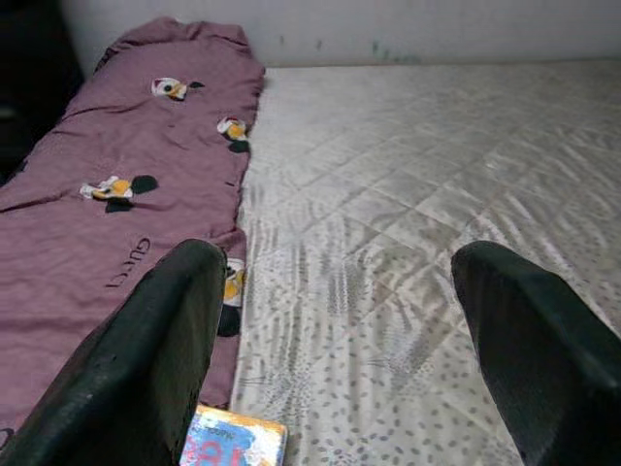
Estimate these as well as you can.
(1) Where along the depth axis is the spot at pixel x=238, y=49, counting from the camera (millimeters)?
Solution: 1139 mm.
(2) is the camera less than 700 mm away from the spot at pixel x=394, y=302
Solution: Yep.
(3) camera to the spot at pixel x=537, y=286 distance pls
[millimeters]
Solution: 74 mm.
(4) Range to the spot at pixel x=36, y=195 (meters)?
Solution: 0.717 m.
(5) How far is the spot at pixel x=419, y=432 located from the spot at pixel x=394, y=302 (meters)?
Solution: 0.170 m.
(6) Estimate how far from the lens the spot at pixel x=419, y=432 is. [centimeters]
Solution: 40.6 cm.
